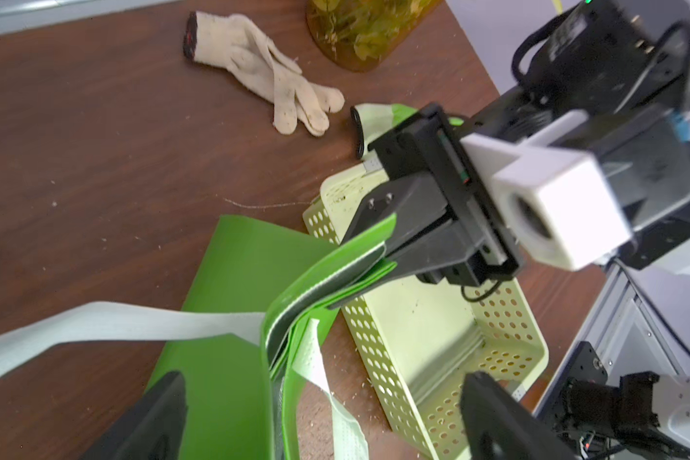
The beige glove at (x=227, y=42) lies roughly 40.2 cm from the fingertips.
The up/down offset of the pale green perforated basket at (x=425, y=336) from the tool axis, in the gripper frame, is 26.9 cm down.
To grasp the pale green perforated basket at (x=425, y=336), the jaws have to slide right.
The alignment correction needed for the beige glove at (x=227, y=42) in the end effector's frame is 11.6 cm left and 5.5 cm up.
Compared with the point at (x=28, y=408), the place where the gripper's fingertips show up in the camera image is higher.
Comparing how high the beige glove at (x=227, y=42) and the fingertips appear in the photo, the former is higher.
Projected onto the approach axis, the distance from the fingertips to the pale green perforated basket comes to 24.2 cm.
